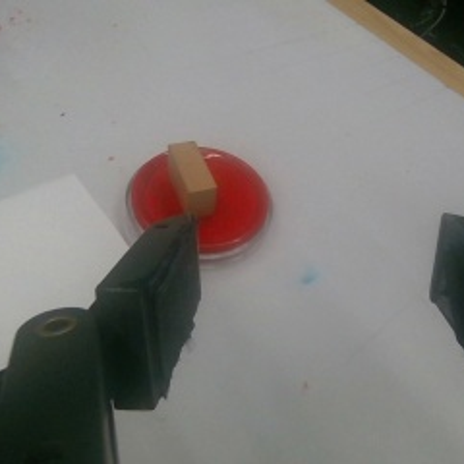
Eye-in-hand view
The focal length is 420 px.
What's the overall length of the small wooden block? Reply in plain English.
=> Looks like 0.041 m.
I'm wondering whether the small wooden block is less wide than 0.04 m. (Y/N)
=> Y
